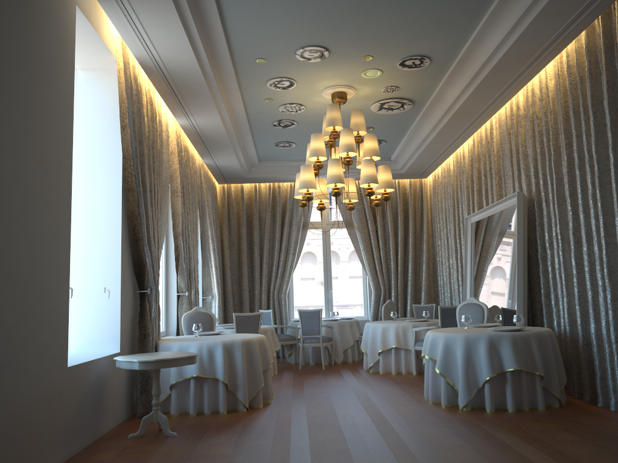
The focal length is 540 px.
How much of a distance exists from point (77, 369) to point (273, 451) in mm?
1879

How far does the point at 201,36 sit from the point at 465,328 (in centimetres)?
471

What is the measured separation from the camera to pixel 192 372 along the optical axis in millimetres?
6098

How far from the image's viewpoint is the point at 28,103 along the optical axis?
4.00 meters

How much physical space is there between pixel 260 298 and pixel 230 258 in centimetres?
121

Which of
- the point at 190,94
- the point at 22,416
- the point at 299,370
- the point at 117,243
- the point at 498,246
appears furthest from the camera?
the point at 299,370

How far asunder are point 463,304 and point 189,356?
431 cm

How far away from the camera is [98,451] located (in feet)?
15.5

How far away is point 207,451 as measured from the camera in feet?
15.1

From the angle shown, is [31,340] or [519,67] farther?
[519,67]

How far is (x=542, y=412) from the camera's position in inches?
223

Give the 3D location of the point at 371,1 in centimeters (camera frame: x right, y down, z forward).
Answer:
(65, -239, 556)

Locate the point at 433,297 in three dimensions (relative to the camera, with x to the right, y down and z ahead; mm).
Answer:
(2943, 1561, 12638)

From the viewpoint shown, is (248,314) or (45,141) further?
(248,314)

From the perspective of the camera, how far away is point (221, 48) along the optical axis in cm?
636

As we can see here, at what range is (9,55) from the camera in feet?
12.3

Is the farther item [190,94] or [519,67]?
[190,94]

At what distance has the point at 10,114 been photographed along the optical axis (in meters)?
3.74

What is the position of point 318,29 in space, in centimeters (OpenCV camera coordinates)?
(11, -230, 610)

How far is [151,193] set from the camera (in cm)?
675

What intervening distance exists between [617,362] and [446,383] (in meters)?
1.75

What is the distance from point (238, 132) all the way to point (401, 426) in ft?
19.5

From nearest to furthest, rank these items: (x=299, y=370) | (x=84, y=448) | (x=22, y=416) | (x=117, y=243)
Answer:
(x=22, y=416) < (x=84, y=448) < (x=117, y=243) < (x=299, y=370)
